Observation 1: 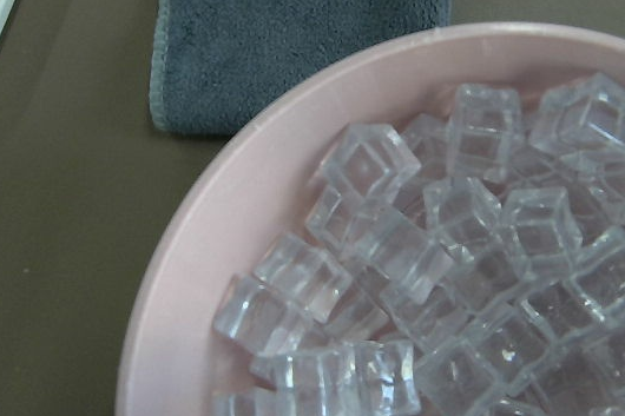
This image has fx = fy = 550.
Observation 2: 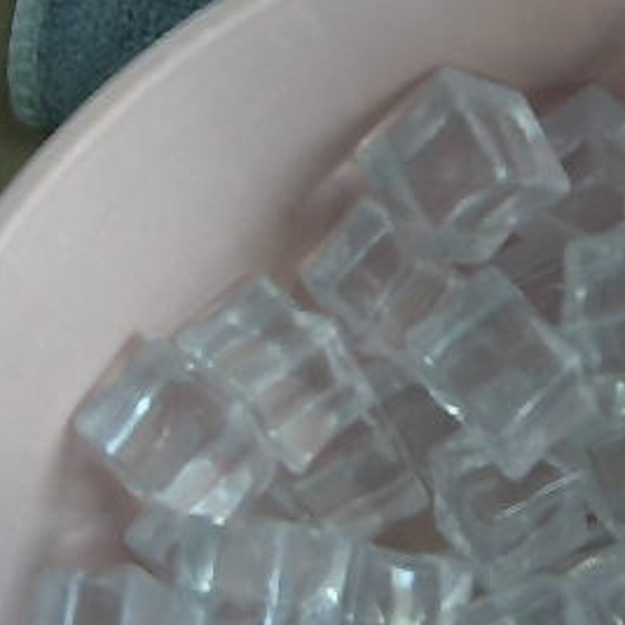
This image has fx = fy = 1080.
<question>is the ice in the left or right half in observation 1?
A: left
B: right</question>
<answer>B</answer>
